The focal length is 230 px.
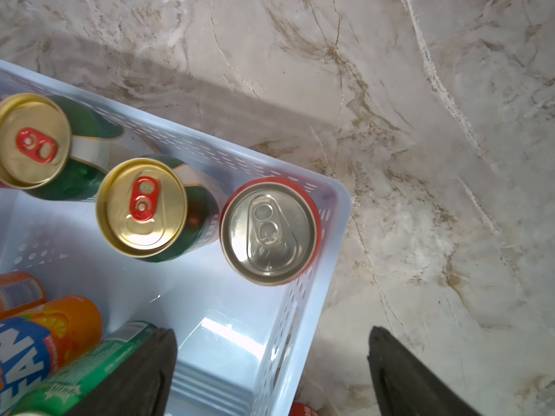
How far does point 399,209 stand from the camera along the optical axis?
0.247 m

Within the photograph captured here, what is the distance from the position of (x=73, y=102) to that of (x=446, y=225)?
332mm

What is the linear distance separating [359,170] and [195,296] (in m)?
0.213

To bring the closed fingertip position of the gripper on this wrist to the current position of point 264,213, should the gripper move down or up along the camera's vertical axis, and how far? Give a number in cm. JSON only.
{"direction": "up", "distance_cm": 4.7}

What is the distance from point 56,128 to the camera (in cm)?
13.8

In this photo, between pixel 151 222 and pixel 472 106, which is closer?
pixel 151 222

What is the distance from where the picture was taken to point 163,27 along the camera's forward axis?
254 mm

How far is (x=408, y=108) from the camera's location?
0.814 feet

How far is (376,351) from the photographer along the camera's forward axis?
0.307 ft

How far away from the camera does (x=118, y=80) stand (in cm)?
25.4

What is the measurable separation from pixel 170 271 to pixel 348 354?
0.665 feet

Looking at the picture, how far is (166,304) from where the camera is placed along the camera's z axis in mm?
246

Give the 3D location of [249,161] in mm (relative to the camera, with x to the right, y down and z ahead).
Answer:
(-21, -32, 172)

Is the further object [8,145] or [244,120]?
[244,120]

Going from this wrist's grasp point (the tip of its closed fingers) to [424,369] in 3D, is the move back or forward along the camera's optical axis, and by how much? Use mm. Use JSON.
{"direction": "back", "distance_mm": 23}

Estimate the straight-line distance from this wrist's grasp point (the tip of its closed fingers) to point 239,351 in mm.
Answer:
177

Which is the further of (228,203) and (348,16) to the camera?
(348,16)

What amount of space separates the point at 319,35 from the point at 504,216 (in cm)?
26.1

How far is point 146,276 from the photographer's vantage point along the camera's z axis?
24.7 centimetres

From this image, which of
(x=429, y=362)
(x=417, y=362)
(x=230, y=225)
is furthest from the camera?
(x=429, y=362)

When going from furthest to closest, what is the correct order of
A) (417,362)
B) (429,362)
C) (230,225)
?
(429,362) → (230,225) → (417,362)

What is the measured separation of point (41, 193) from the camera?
0.142 meters

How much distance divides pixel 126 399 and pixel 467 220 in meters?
0.302

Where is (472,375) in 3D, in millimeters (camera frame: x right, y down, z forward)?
(199, 159, 243)

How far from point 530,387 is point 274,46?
42.0 centimetres

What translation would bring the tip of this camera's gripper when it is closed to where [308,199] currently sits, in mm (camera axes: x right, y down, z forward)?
(19, -55, 39)

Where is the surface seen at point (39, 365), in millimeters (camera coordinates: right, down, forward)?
(-180, 111, 172)
